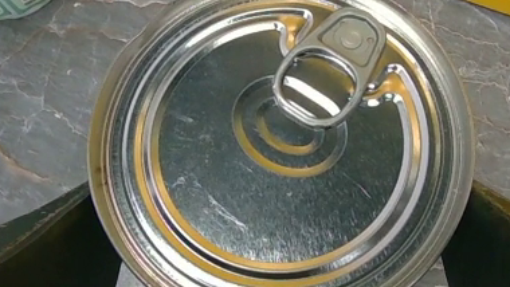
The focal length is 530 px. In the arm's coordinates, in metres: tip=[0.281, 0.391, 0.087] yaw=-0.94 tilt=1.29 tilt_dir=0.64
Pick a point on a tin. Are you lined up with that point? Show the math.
Tin: at (281, 137)
Where the gripper would land if lowered straight down: (279, 184)
Error right in the picture ≈ 0.002 m
Error up in the picture ≈ -0.001 m
Picture right, in the arm's axes = (cos(yaw), sin(yaw)) = (cos(-0.94), sin(-0.94)) = (0.590, -0.808)
Picture up, in the arm's axes = (-sin(yaw), cos(yaw)) = (0.808, 0.590)
Move = error right × picture right + error up × picture up = 0.002 × (0.590, -0.808) + (-0.001) × (0.808, 0.590) = (0.000, -0.002) m
Target = tip + move = (0.281, 0.391) + (0.000, -0.002) = (0.281, 0.389) m
Distance to move = √(0.000² + (-0.002)²) = 0.002 m
Lined up (within 0.02 m)? 0.002 < 0.02, so yes
